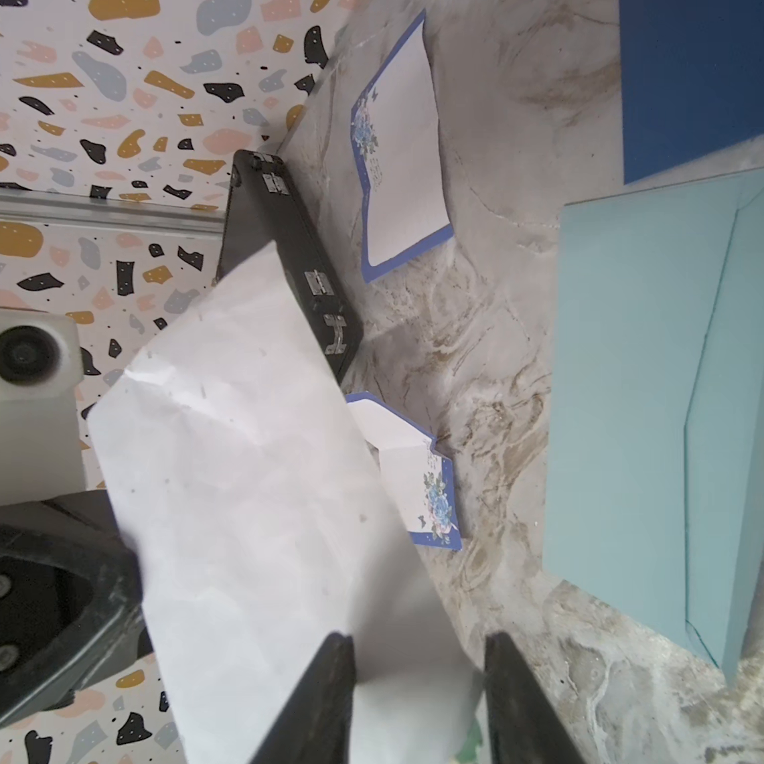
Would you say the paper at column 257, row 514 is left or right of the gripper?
left
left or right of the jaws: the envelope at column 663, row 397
right
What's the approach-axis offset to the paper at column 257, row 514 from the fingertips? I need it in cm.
~2.3cm
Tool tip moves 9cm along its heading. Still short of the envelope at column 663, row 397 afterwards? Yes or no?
yes
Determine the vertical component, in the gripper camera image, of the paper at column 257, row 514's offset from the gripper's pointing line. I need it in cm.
up: 1.6cm
